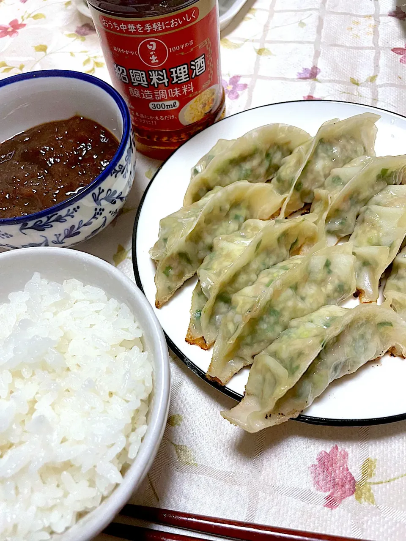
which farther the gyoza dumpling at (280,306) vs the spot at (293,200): The spot at (293,200)
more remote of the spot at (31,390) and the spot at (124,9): The spot at (124,9)
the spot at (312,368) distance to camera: 9.9 inches
